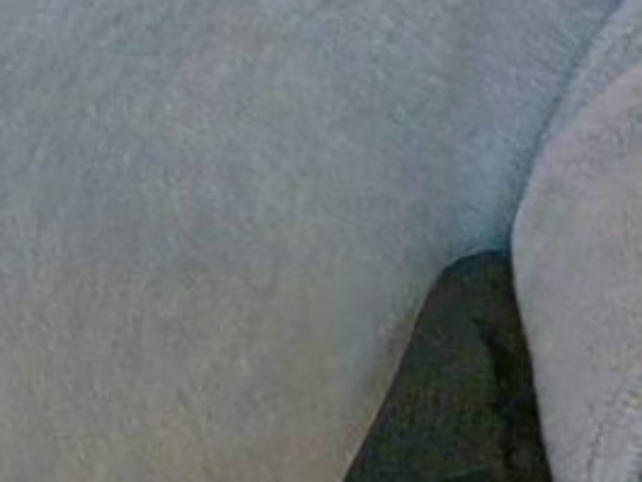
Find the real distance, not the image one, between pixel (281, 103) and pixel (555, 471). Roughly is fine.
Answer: A straight line from pixel (281, 103) to pixel (555, 471) would be 4 cm long.
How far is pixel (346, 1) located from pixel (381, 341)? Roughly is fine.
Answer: A string stretched from pixel (346, 1) to pixel (381, 341) would measure 3 cm.
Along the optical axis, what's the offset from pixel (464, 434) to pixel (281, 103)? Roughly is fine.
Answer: Along the viewing axis, pixel (281, 103) lies beyond pixel (464, 434) by 2 cm.
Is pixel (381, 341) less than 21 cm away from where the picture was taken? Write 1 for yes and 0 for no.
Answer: 1
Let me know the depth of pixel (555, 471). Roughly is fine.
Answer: Pixel (555, 471) appears at a camera distance of 6 cm.
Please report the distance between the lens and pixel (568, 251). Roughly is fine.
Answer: The camera sees pixel (568, 251) at a depth of 8 cm.
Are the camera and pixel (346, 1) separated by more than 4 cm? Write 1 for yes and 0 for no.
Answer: 1
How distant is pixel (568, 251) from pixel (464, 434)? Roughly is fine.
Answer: The Euclidean distance from pixel (464, 434) to pixel (568, 251) measures 2 cm.
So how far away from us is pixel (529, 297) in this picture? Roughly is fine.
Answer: As far as I can tell, pixel (529, 297) is 8 cm from the camera.
